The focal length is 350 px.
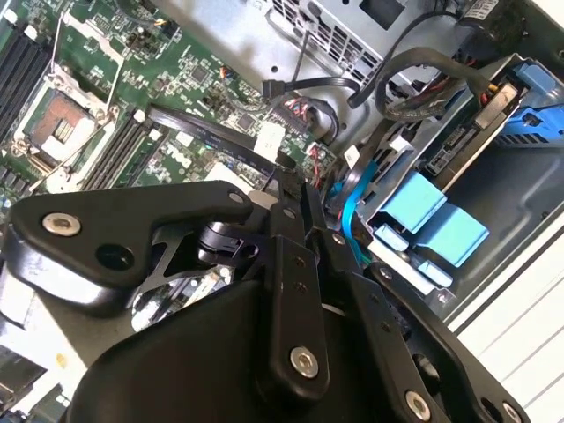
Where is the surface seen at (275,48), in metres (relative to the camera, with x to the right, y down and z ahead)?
(-0.005, -0.147, 0.313)

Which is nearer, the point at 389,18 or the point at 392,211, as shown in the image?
the point at 392,211

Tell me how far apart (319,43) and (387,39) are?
0.084 m

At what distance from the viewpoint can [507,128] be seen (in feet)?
0.757

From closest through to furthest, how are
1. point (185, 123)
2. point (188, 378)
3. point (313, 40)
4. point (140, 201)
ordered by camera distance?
point (188, 378)
point (140, 201)
point (185, 123)
point (313, 40)

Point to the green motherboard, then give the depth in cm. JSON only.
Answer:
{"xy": [177, 98], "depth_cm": 31.4}

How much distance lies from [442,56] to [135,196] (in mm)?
121

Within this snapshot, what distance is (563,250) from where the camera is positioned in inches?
13.34

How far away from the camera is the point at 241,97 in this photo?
31.0 centimetres

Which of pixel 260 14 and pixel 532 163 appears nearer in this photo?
pixel 532 163

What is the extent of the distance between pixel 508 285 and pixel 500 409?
0.119 m

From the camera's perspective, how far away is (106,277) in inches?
2.51

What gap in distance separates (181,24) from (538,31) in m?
0.272

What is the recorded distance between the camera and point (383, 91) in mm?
163

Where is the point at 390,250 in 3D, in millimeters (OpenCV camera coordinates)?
(60, 22, 189)

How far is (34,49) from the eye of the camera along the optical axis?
1.010 ft

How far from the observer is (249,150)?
0.170 m

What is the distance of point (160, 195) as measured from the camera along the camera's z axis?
93 millimetres
